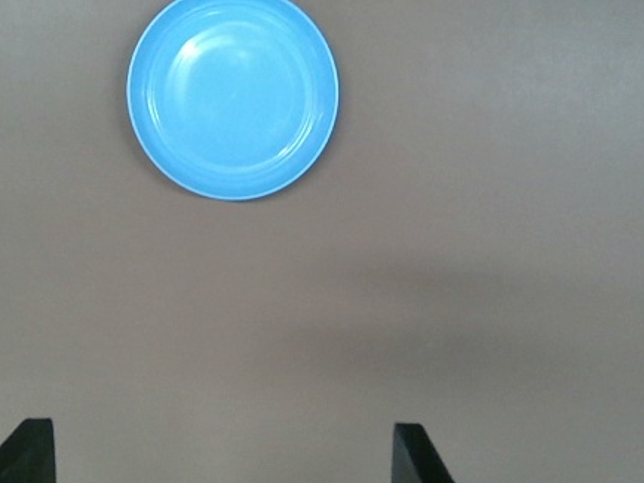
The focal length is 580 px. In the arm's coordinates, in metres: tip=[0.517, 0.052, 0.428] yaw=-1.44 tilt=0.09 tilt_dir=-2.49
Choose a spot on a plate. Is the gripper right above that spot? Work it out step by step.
Plate: at (230, 76)
Where the gripper would land: (232, 201)
Gap right in the image ≈ 0.000 m
Gap up in the image ≈ 0.124 m
Image right, in the arm's axes = (cos(yaw), sin(yaw)) = (cos(-1.44), sin(-1.44)) = (0.130, -0.991)
Image up, in the arm's axes = (-sin(yaw), cos(yaw)) = (0.991, 0.130)
Move = gap right × image right + gap up × image up = 0.000 × (0.130, -0.991) + 0.124 × (0.991, 0.130) = (0.123, 0.016) m
New position = tip + move = (0.517, 0.052) + (0.123, 0.016) = (0.640, 0.068) m
Length of the move = √(0.123² + 0.016²) = 0.124 m
Lined up (within 0.02 m)? 0.124 ≥ 0.02, so no
